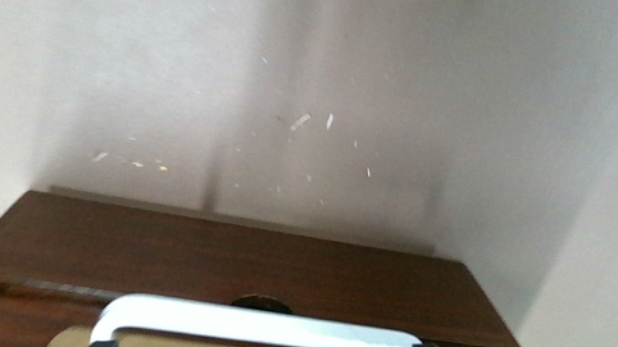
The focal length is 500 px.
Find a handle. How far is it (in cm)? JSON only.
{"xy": [255, 323], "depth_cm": 22.2}
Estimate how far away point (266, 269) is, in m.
0.323
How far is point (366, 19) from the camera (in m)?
0.324
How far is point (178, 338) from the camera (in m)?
0.236
